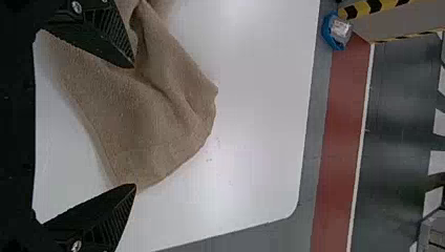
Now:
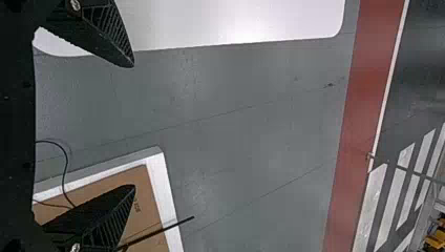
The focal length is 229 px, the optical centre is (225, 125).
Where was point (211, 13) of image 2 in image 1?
[150, 220]
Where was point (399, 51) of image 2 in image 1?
[360, 175]
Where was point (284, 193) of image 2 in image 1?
out of view
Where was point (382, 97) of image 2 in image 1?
[349, 218]
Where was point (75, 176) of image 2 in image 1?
out of view
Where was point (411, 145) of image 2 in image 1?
out of view
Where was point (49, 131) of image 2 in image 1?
out of view
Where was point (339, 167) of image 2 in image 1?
out of view
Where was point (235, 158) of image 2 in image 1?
out of view
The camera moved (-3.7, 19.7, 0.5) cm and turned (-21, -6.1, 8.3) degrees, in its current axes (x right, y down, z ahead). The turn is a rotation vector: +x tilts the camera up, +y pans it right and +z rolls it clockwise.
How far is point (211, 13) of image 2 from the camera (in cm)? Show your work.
In image 1: (150, 220)
Lens distortion: small
Without the rotation = (150, 220) rotated by (21, 6.1, -8.3) degrees = (188, 137)
Parallax in y = 137 - 13 = 124 px
Pixels from centre = 137 - 125 = 12 px
Depth = (focal length × move down - pixels from centre × move ahead) / parallax = (229 × 19.7 - 12 × 0.5) / 124 = (4511.3 - 6) / 124 = 4505.3 / 124 = 36.3 cm
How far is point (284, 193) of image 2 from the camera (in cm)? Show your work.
In image 1: out of view, so can't triangulate
Depth ≈ 208.9 cm
